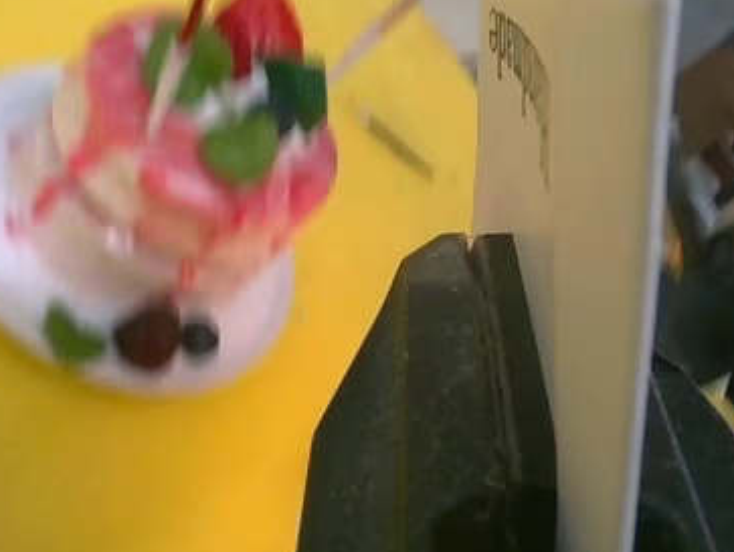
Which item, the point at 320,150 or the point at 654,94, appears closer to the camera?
the point at 654,94

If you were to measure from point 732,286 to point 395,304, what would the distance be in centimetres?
19.7

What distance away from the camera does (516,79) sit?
0.071 m

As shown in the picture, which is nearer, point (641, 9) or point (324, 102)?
point (641, 9)

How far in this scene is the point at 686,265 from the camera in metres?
0.249

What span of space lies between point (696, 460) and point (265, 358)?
0.788 feet

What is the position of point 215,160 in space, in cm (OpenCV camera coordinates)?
(-4.1, -3.2, 22.0)

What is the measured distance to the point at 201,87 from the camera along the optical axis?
0.227 m

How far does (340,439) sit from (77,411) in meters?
0.196

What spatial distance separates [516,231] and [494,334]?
0.48 inches

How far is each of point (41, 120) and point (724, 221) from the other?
224mm

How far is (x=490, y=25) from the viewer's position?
0.088 metres

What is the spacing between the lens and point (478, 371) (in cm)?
6.5

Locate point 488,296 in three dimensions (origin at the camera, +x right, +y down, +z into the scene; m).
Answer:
(0.011, 0.002, 0.071)

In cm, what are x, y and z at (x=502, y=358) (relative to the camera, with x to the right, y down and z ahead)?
(1.1, 0.7, 6.5)

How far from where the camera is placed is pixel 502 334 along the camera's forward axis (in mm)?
67

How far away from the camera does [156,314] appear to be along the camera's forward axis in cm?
24.5

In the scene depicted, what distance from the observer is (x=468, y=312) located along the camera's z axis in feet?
0.230

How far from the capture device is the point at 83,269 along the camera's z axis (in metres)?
0.238

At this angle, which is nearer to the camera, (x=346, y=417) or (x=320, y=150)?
(x=346, y=417)
